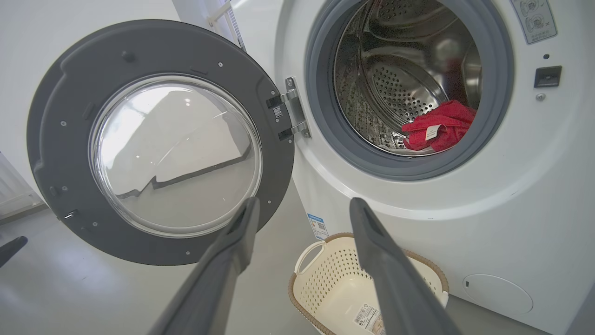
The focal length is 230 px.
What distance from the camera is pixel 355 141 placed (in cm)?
48.4

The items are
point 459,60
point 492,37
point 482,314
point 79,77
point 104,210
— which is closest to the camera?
point 492,37

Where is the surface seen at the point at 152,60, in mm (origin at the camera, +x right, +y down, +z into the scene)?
(-226, -167, 347)

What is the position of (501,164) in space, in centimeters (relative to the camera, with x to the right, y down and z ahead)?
(26.8, -0.3, 29.0)

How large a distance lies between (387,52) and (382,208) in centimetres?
40.3

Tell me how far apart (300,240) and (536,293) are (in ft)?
1.83

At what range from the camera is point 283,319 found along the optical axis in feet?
1.76

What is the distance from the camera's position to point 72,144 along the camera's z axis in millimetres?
328

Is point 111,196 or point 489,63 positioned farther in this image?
point 111,196

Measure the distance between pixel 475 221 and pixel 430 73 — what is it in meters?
0.40

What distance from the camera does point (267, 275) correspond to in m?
0.67

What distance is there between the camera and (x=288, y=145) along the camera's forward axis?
49.1cm

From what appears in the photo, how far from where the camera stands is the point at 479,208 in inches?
12.84

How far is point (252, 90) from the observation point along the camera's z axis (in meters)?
0.42

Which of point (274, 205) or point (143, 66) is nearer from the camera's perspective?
point (143, 66)

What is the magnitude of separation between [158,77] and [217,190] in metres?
0.22

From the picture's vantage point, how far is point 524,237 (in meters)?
0.30
